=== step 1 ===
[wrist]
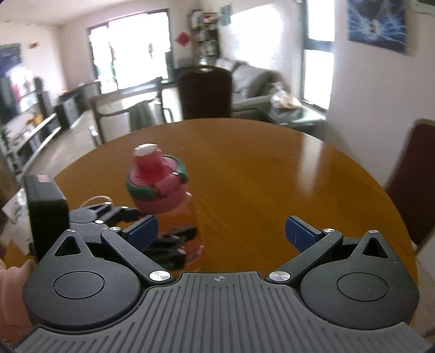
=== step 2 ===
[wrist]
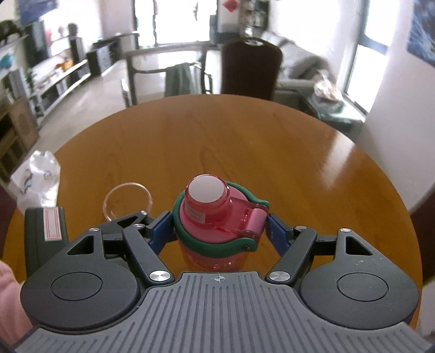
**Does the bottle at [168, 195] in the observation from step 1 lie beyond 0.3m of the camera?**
no

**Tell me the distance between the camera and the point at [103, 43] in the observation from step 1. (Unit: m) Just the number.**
3.28

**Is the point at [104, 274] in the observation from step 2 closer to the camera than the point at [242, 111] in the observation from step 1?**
yes

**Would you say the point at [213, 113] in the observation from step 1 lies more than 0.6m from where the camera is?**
yes

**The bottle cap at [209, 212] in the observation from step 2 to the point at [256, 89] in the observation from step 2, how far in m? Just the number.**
1.27

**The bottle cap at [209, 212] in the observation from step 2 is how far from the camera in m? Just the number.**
0.12

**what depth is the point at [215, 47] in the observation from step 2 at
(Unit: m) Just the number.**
3.91

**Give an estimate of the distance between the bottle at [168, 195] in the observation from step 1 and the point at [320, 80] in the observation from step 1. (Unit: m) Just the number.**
1.77

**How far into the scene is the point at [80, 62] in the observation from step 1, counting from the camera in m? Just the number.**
3.16

